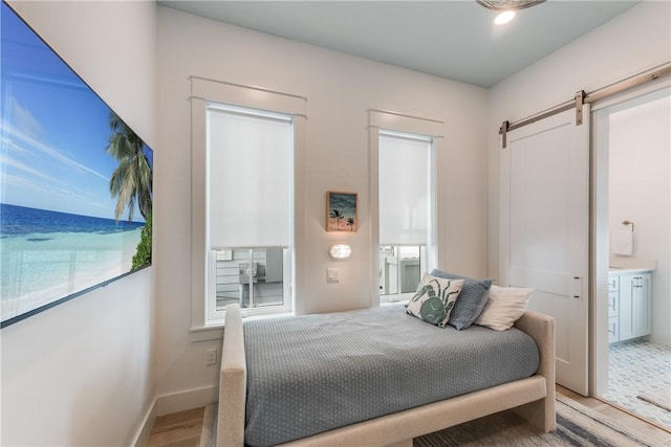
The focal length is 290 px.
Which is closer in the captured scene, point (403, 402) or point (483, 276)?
point (403, 402)

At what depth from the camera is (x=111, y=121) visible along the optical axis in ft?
4.20

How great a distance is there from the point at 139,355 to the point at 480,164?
3638 millimetres

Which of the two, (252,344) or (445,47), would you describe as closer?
(252,344)

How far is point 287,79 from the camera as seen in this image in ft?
8.29

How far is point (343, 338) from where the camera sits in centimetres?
184

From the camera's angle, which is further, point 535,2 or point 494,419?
point 494,419

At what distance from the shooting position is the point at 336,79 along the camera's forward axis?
8.87ft

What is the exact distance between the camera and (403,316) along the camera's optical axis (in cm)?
233

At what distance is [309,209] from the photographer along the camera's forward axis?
101 inches

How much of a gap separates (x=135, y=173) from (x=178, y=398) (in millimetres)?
1692

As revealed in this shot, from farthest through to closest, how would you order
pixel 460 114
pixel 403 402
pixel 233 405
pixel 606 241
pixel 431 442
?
pixel 460 114, pixel 606 241, pixel 431 442, pixel 403 402, pixel 233 405

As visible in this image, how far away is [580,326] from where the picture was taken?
2428 mm

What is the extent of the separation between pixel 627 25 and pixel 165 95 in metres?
3.56

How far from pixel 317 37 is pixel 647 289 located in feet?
15.8

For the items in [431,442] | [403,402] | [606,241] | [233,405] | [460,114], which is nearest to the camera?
[233,405]

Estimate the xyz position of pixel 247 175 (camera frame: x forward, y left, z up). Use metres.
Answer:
(2.41, 0.73, 0.40)

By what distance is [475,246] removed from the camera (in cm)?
331

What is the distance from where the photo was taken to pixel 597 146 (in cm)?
238

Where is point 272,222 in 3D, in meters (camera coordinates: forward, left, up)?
(2.49, 0.55, 0.01)

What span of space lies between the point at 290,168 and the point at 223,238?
0.83 metres

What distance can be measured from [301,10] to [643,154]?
452 centimetres

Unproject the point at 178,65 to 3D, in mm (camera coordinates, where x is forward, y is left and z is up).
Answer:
(2207, 1202, 1214)
